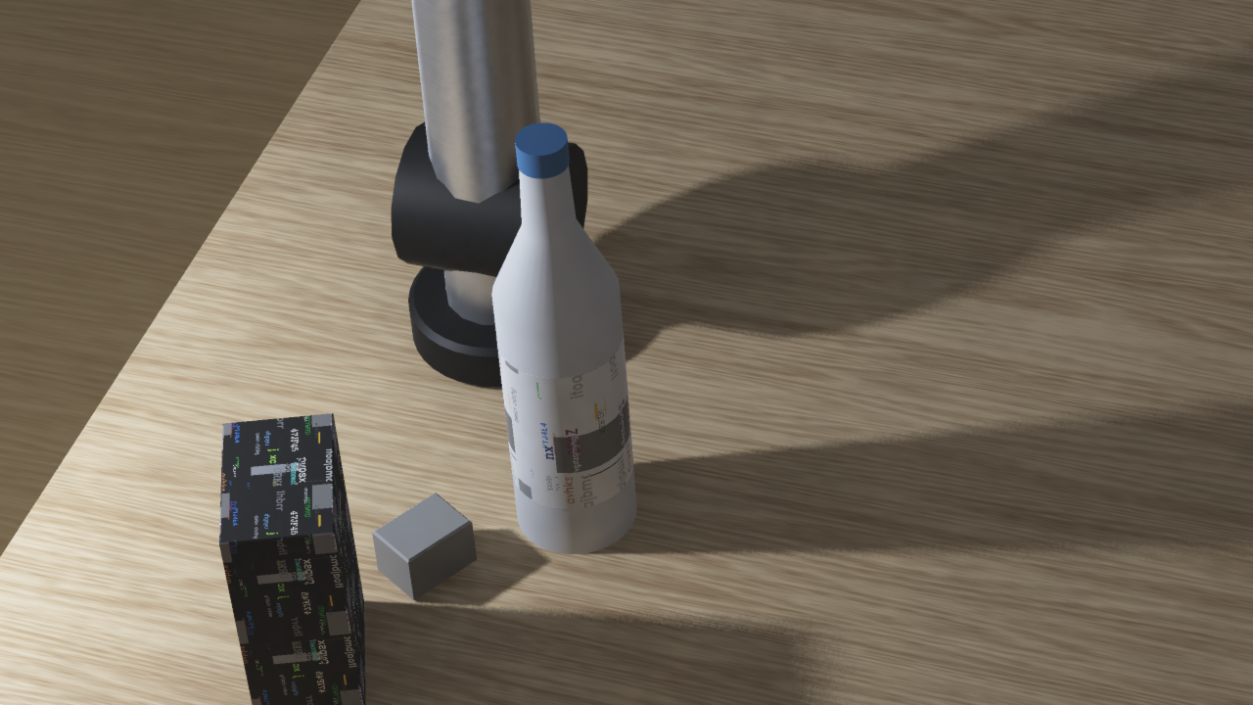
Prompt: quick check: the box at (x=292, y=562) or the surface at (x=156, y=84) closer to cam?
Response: The box at (x=292, y=562).

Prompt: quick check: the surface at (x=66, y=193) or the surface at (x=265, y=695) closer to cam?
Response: The surface at (x=265, y=695).

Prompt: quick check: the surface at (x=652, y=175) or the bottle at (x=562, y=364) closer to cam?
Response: The bottle at (x=562, y=364).

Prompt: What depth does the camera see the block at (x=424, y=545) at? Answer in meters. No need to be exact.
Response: ~2.0m.

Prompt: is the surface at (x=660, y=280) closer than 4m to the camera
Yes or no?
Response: Yes.

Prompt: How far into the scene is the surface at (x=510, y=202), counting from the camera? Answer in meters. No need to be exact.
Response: ~2.0m.

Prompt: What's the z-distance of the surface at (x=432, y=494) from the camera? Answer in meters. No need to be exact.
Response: ~2.0m.

